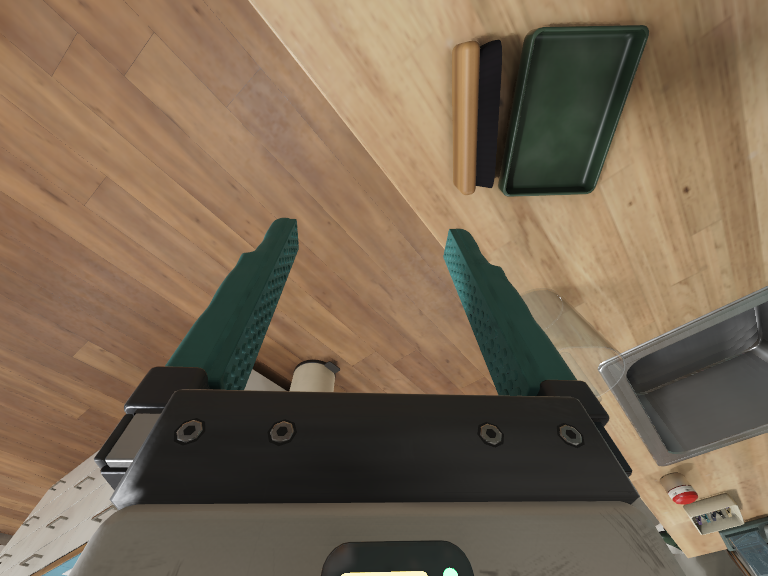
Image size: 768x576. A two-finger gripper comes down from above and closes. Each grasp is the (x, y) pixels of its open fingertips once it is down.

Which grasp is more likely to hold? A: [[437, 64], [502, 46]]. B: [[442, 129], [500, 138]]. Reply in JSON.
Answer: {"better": "B", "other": "off_balance"}

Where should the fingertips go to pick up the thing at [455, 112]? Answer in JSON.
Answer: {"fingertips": [[439, 106], [502, 143]]}

